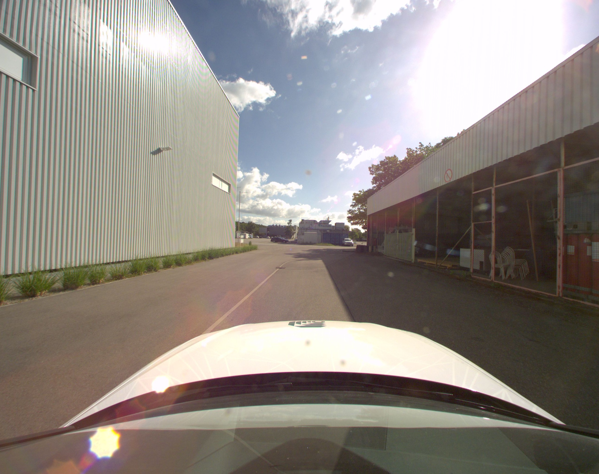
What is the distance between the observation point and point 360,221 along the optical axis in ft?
106

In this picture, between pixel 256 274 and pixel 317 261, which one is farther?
pixel 317 261

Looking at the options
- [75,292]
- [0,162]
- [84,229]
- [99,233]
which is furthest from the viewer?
[99,233]

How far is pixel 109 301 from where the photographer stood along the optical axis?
16.6 feet

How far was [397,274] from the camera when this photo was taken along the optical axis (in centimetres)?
938

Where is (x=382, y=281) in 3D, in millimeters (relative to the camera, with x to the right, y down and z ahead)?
(2770, 1589, 7856)

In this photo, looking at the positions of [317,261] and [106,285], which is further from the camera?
[317,261]

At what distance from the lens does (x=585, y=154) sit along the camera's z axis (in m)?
9.43

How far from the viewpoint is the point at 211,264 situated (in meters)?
11.7

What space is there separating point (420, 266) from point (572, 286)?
6125 millimetres

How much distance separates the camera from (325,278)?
854cm

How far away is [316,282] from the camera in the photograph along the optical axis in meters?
7.83

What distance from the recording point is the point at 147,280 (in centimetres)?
725

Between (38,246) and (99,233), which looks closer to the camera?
(38,246)

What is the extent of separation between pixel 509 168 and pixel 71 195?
19542 mm

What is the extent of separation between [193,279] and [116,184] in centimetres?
582

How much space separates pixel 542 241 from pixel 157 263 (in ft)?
40.8

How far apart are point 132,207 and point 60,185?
3034mm

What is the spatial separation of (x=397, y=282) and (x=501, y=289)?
2.78m

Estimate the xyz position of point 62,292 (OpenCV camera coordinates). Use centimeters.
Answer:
(-609, 140, 565)

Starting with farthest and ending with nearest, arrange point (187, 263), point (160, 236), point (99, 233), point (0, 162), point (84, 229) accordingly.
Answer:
point (160, 236), point (187, 263), point (99, 233), point (84, 229), point (0, 162)

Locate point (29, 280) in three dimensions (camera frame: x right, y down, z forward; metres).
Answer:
(-6.04, 0.97, 4.95)

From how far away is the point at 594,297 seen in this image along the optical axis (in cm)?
500
